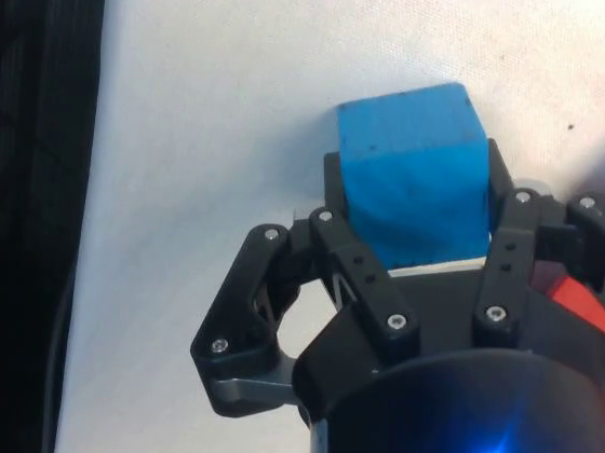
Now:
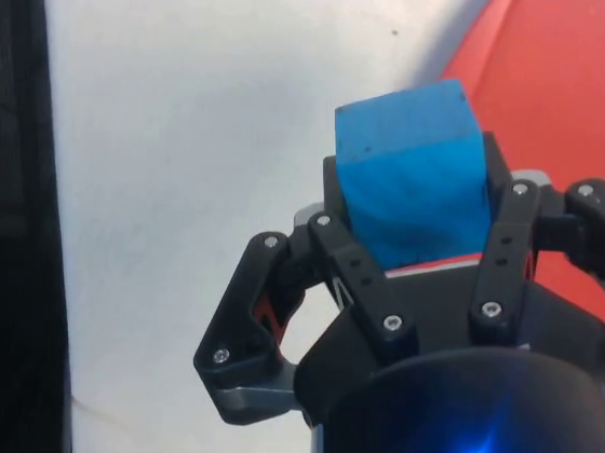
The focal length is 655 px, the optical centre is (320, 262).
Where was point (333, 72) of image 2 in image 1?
hidden
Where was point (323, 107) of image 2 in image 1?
hidden
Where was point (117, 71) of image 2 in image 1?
[196, 134]
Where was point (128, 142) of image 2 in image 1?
[190, 220]
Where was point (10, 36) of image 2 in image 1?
out of view
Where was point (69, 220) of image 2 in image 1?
[89, 303]
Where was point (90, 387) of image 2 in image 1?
out of view
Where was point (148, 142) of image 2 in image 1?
[217, 223]
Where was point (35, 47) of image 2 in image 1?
[0, 23]
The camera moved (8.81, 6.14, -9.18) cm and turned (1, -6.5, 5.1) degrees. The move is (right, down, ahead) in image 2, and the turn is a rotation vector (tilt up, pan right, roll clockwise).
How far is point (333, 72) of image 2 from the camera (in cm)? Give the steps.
In image 1: hidden, so can't triangulate
Estimated depth ≈ 36.3 cm
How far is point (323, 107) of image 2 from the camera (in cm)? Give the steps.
In image 1: hidden, so can't triangulate
Estimated depth ≈ 37.5 cm
